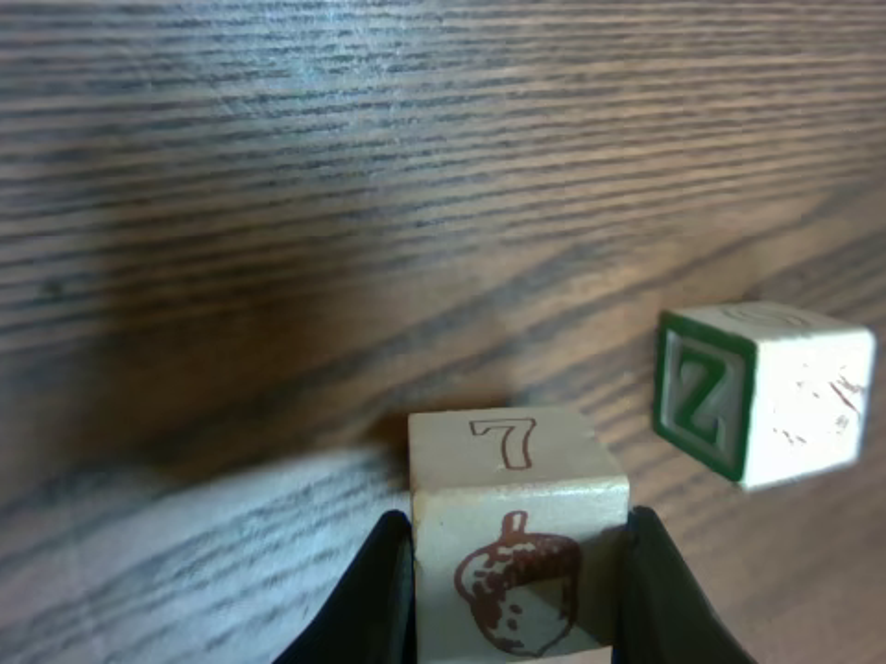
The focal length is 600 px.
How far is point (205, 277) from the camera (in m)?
0.098
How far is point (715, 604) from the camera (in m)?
0.165
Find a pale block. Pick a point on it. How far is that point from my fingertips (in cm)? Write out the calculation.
Where the fingertips would meet: at (500, 545), depth ≈ 9.5 cm
Pale block: at (519, 486), depth ≈ 8.3 cm
Ahead = object depth - fingertip depth = 8.3 - 9.5 = -1.2 cm
Right of the fingertips ≈ 0.3 cm
Down from the fingertips ≈ -1.3 cm
Distance = √(ahead² + right² + down²) = √((-1.2)² + 0.3² + (-1.3)²) = 1.8 cm
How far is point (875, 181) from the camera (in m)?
0.151
